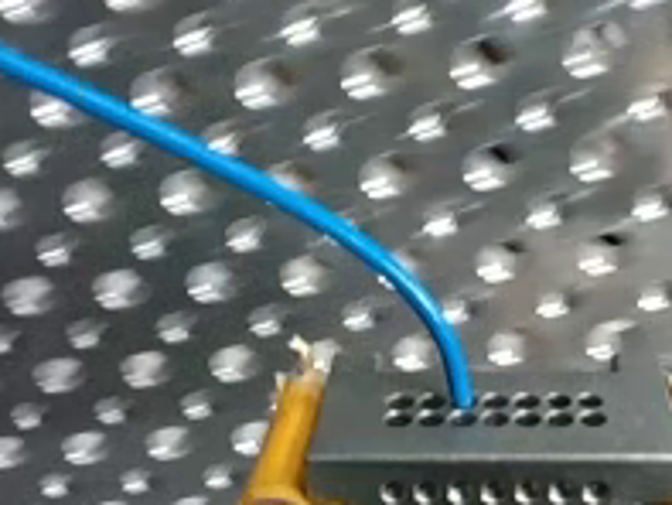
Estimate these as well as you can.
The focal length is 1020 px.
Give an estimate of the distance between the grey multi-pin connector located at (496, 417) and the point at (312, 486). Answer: 22 mm
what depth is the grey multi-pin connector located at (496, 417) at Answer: 118 mm
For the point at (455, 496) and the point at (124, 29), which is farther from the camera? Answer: the point at (124, 29)
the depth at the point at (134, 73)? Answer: 198 mm
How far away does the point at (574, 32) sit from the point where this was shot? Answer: 175 mm
